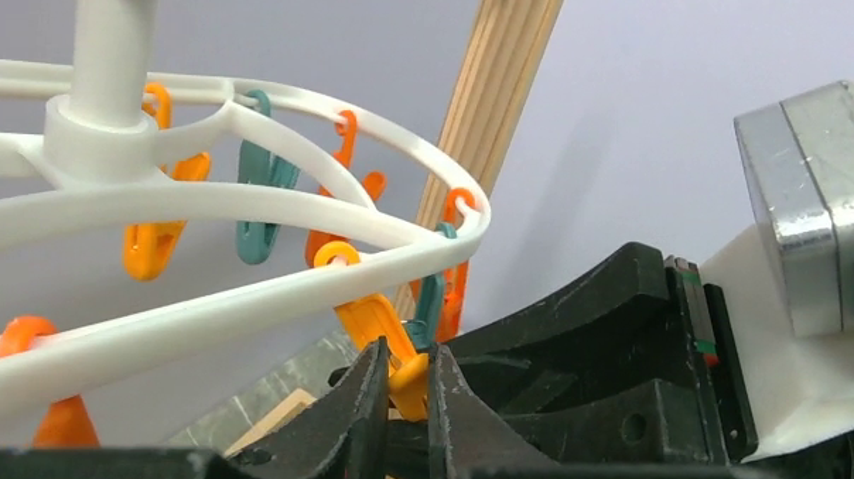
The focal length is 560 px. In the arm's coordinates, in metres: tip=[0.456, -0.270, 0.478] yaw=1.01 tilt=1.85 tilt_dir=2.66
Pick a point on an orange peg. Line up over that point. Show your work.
Orange peg: pixel (65, 427)
Going straight down, the gripper lands at: (399, 390)
Offset right in the picture ≈ -0.066 m
Offset up in the picture ≈ -0.043 m
Picture right, in the arm's axes = (cos(yaw), sin(yaw)) = (cos(1.01), sin(1.01)) = (0.532, 0.847)
Picture up, in the arm's axes = (-sin(yaw), cos(yaw)) = (-0.847, 0.532)
Move = offset right · picture right + offset up · picture up = -0.066 · (0.532, 0.847) + (-0.043) · (-0.847, 0.532) = (0.001, -0.079) m
New position = tip + move = (0.456, -0.270) + (0.001, -0.079) = (0.457, -0.349) m
Length of the move = √(0.001² + (-0.079)²) = 0.079 m
Lined up already (within 0.02 m)? 0.079 ≥ 0.02, so no
